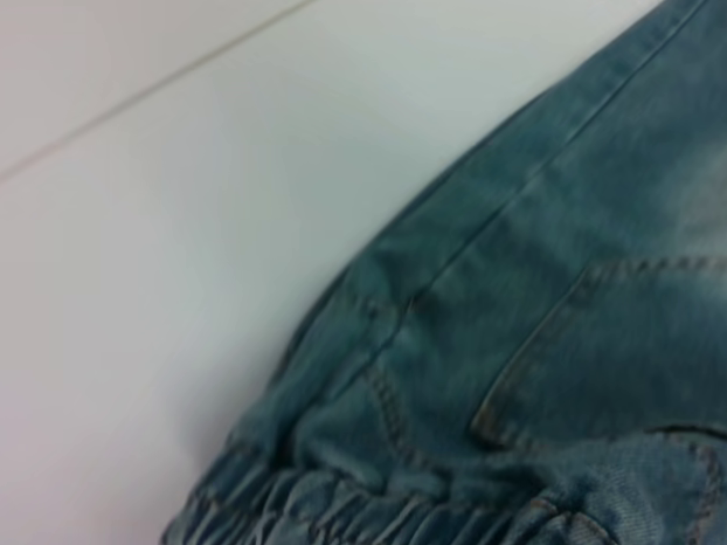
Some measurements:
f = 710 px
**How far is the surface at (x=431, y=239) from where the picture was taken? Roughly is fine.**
34 centimeters

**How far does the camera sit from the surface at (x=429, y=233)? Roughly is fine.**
34 centimeters

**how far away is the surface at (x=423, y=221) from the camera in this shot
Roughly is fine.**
34 centimeters

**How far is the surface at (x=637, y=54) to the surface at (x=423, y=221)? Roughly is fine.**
18 centimeters

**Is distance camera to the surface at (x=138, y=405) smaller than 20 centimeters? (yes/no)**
no

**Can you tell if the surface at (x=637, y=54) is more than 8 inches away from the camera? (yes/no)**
yes

